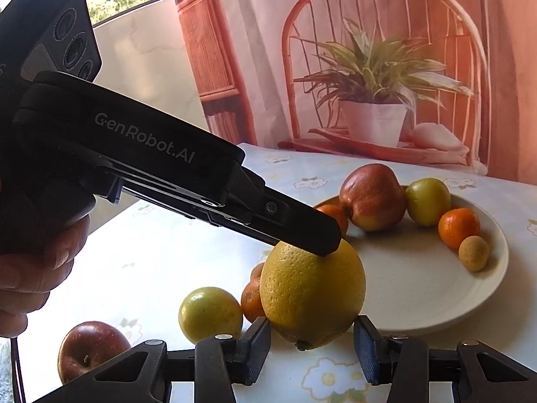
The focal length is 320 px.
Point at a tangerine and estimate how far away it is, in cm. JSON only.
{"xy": [459, 224], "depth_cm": 25.3}
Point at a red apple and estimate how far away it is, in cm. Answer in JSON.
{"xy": [92, 343], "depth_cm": 17.4}
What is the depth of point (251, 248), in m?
0.336
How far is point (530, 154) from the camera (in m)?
0.426
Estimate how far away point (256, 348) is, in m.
0.104
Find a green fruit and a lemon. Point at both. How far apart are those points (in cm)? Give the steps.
Green fruit: pixel (428, 195), depth ≈ 28.1 cm
Lemon: pixel (311, 296), depth ≈ 13.1 cm
Gap across the image ≈ 12.7 cm
Depth gap = 28.1 - 13.1 = 15.0 cm
Distance = √(gap across the image² + depth gap²) = √(12.7² + 15.0²) = 19.7 cm
